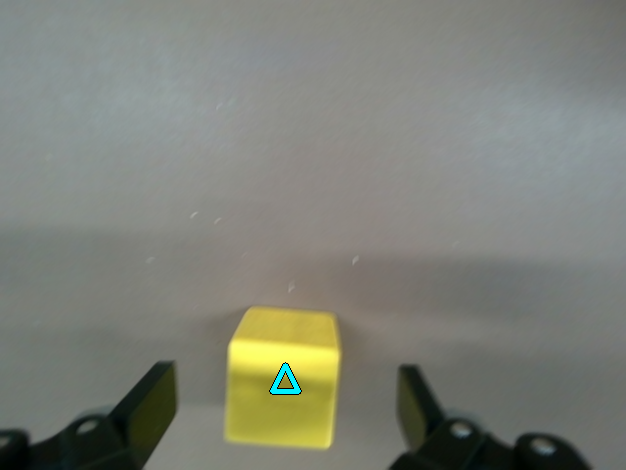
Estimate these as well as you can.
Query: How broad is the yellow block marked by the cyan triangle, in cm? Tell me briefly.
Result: Best guess: 5 cm.
